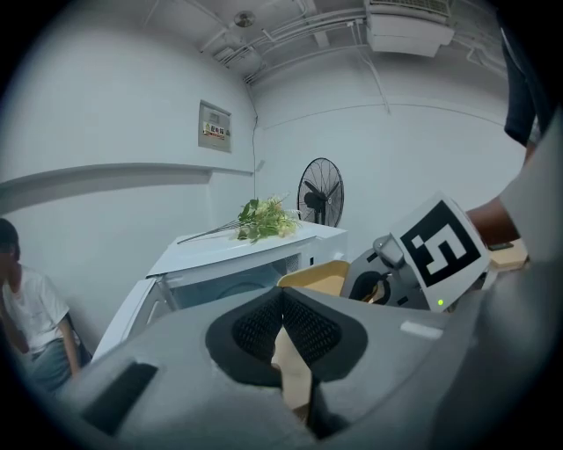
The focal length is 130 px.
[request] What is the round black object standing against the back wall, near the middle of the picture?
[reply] A fan
[request] Tell me the distance from the viewpoint to the point at pixel (321, 275). Roughly is fine. Spell it out.
[reply] Twenty-six centimetres.
[request] Is the surface at (375, 225) at less than 100 centimetres from the camera?
[reply] No.
[request] Does the surface at (361, 142) or the surface at (317, 143) sit farther from the camera?
[reply] The surface at (317, 143).
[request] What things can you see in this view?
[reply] There are flowers on a white surface, a black fan, a wall panel, a square black-and-white marker, gripper jaws, a seated person in a white shirt and part of another person.
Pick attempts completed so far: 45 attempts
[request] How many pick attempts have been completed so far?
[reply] So far, 45 attempts have been completed.
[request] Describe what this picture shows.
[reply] A wide-angle view past a gripper's dark jaws shows a white-walled room with a bunch of flowers lying on a white surface, a person sitting at the left, and someone's arm beside a device bearing a black-and-white marker at the right.
